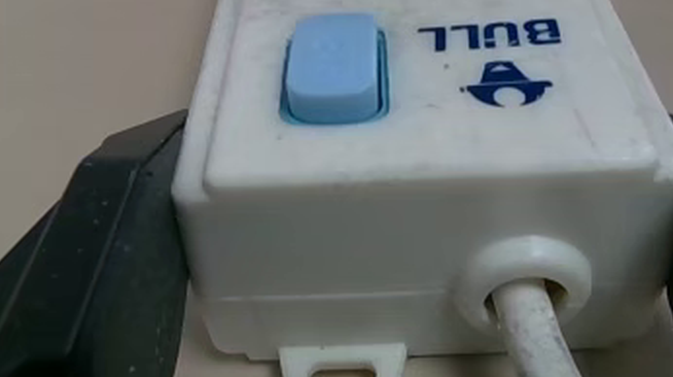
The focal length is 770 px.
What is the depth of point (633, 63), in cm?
9.3
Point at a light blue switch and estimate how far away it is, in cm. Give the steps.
Pixel: (335, 47)
Opposite edges: (286, 68), (380, 68)
Size in pixels = 380 - 286 = 94 px
Real size ≈ 1.1 cm
Distance = focal length · real size / size in pixels = 770 · 1.1 / 94 = 9.0 cm
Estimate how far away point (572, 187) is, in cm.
8.0
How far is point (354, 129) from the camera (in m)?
0.085
